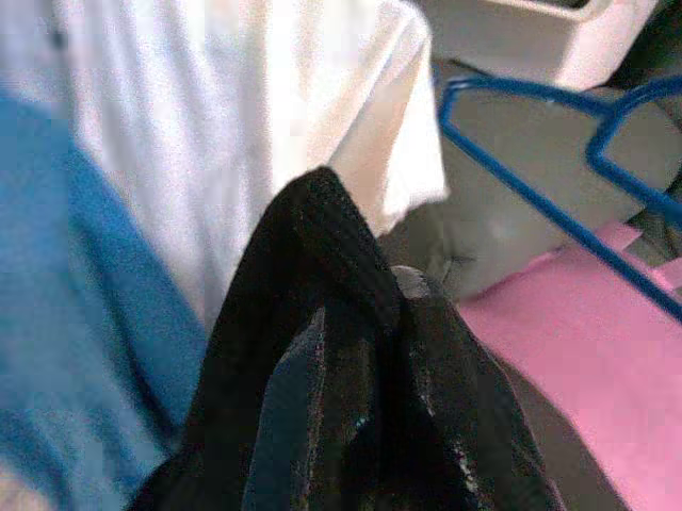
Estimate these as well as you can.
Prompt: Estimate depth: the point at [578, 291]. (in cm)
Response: 51.7

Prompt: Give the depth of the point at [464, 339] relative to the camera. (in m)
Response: 0.069

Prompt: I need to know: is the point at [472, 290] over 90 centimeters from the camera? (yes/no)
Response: no

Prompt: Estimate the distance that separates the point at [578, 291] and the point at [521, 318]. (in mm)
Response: 104

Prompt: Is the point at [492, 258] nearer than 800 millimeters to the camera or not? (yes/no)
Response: yes

